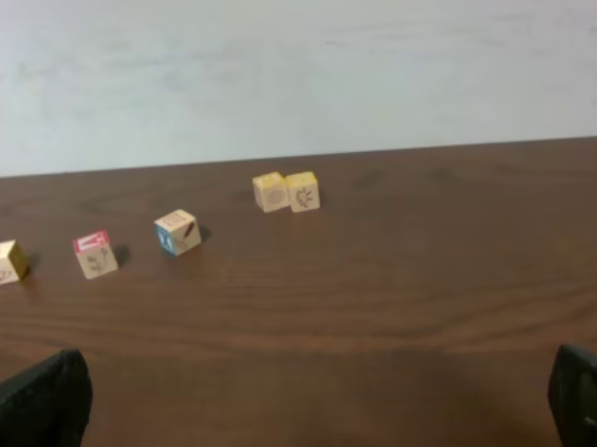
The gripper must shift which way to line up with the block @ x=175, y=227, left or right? left
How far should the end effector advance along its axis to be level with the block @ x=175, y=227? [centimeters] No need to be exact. 32 centimeters
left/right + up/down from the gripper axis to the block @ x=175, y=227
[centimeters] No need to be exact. 13 centimeters left, 12 centimeters down
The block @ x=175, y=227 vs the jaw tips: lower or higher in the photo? higher
